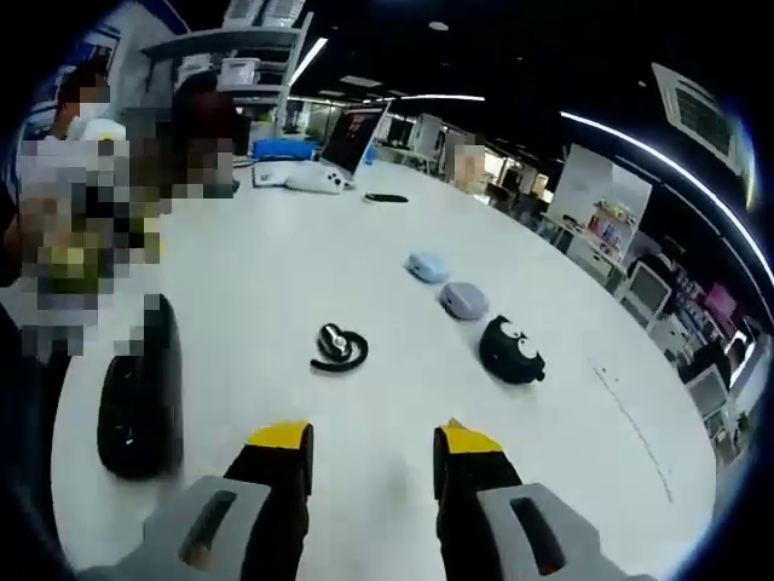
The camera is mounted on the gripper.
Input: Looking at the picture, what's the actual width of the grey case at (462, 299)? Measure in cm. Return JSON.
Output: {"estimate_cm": 5.5}
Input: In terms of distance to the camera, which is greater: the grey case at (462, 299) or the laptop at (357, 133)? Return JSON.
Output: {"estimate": "laptop"}
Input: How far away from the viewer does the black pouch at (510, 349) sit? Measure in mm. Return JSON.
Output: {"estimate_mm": 200}
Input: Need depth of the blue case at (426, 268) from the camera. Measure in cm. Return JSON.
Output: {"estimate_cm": 30.2}
